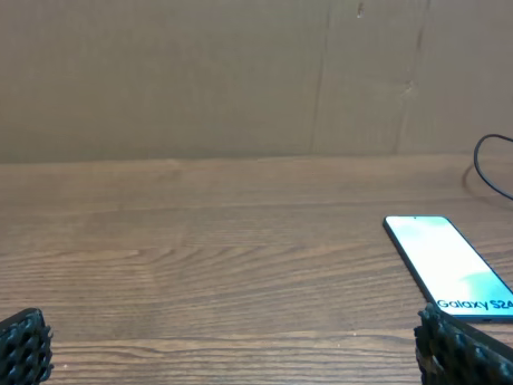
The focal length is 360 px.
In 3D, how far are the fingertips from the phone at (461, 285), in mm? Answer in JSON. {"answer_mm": 325}
